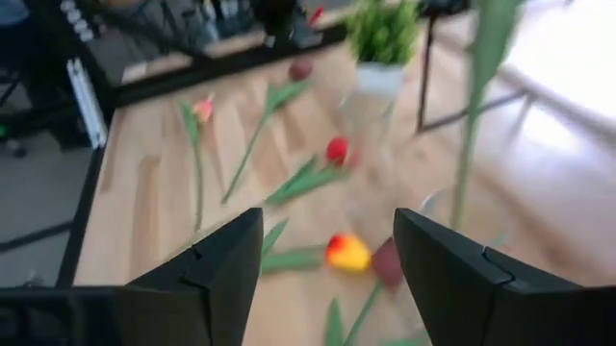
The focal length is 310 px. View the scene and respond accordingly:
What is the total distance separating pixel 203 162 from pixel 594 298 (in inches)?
18.08

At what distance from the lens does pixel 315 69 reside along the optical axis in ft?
1.955

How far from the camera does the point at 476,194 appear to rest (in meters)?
0.353

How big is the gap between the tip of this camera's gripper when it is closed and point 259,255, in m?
0.029

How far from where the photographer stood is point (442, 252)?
0.254ft

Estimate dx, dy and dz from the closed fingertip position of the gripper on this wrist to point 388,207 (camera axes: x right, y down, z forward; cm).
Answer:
(8.3, 2.3, 25.0)

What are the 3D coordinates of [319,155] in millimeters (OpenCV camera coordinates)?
(17, -22, 435)

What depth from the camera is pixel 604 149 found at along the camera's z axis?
1.211 feet

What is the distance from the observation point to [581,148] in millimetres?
375

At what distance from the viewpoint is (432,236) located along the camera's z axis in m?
0.083

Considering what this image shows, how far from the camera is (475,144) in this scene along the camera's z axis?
40.4 cm

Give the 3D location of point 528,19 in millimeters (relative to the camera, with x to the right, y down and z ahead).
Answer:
(437, -298, 609)

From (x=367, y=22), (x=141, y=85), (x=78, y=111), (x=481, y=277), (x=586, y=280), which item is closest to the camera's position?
(x=481, y=277)

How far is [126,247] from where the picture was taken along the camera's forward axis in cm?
37.5

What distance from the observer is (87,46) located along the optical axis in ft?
1.751

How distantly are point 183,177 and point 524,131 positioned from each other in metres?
0.467

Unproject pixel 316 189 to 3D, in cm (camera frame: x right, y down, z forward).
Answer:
(1.2, 2.3, 39.3)

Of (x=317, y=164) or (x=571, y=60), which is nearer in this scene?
(x=317, y=164)

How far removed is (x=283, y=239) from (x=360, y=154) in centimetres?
15.9

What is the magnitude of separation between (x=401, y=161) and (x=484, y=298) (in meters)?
0.353

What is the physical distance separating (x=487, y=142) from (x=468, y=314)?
396mm

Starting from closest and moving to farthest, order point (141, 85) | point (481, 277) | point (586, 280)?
point (481, 277) < point (586, 280) < point (141, 85)

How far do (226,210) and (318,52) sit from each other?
0.403m

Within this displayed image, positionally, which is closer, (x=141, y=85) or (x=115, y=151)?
(x=115, y=151)

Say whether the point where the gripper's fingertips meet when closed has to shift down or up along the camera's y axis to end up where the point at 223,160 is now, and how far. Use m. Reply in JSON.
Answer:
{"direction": "up", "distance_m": 0.033}

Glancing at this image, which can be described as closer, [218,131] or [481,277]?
[481,277]

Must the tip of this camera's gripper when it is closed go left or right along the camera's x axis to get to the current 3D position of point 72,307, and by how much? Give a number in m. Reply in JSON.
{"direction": "left", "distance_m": 0.035}
